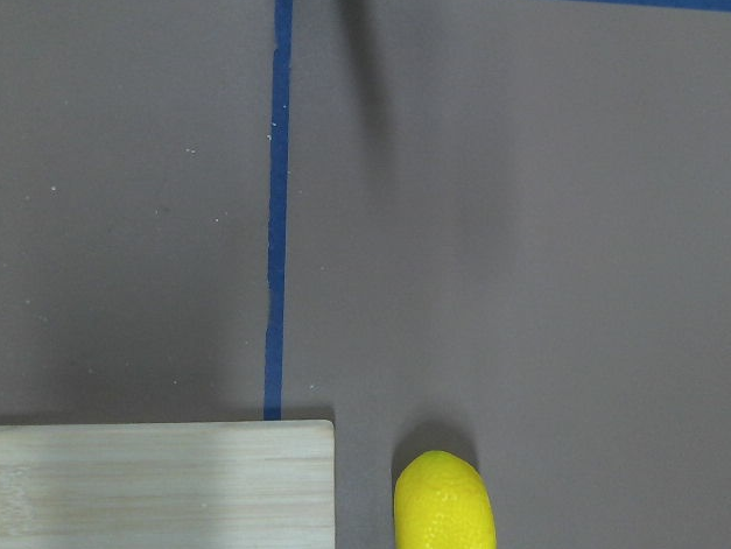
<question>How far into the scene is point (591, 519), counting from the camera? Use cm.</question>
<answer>32.5 cm.</answer>
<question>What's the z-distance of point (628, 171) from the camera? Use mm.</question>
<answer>324 mm.</answer>
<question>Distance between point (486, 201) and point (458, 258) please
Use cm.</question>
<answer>3.8 cm.</answer>
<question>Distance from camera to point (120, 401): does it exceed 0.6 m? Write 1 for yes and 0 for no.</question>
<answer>0</answer>
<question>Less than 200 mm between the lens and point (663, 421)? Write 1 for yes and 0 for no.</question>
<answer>0</answer>
